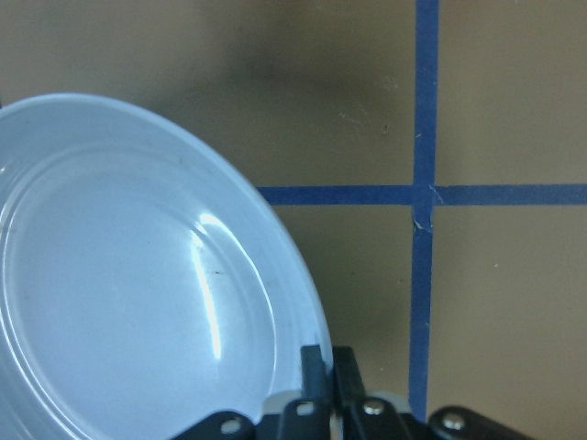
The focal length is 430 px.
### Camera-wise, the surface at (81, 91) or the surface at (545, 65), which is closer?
the surface at (545, 65)

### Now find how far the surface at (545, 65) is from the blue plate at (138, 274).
20.8 centimeters

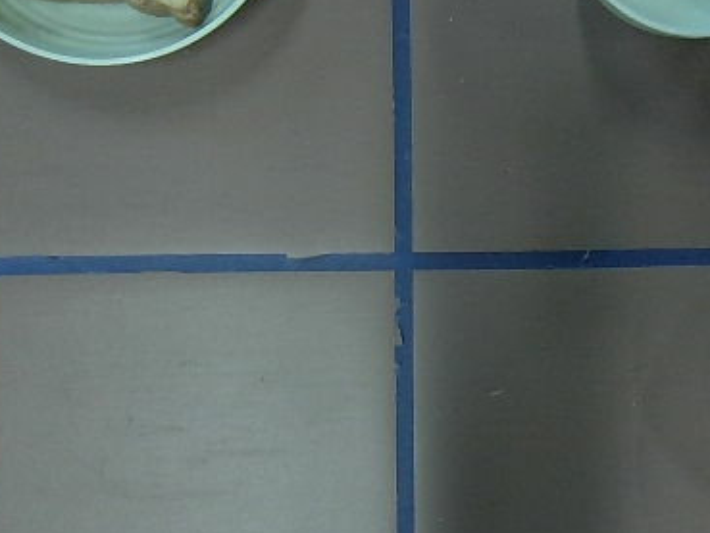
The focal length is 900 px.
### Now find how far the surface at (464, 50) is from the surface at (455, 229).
9.7 centimeters

